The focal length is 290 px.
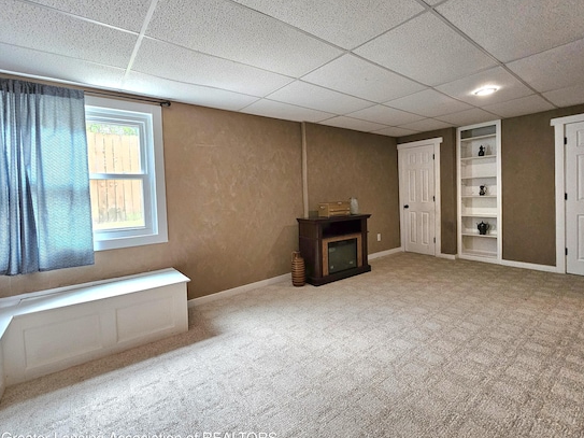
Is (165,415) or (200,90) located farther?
(200,90)

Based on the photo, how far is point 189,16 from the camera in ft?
5.41

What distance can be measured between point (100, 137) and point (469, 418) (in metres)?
3.76

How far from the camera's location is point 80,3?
1.53 metres

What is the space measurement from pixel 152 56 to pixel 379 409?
2.84 m

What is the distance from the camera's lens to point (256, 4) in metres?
1.53

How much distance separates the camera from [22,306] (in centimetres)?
242

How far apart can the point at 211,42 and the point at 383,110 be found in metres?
2.50

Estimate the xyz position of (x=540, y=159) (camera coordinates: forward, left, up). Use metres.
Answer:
(3.98, -3.70, 0.88)

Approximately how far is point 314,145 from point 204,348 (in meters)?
3.16

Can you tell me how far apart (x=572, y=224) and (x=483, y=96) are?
235 centimetres

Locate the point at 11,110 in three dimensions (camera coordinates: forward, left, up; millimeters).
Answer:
(2433, 2294, 902)

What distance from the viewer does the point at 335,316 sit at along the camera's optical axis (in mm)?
2955

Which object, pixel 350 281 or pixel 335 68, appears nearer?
pixel 335 68

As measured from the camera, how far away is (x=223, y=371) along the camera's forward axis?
2.17 metres

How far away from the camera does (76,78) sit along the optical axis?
8.36ft

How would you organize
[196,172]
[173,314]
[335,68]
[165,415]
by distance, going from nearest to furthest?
[165,415]
[335,68]
[173,314]
[196,172]

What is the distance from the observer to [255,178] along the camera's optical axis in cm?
389

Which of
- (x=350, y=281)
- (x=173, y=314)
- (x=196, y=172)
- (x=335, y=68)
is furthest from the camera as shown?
(x=350, y=281)

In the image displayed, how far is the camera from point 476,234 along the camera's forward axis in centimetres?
479

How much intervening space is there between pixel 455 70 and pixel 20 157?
3.80 metres

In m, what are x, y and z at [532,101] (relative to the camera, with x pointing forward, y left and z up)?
(3.36, -3.06, 1.49)

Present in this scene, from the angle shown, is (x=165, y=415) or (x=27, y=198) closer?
(x=165, y=415)
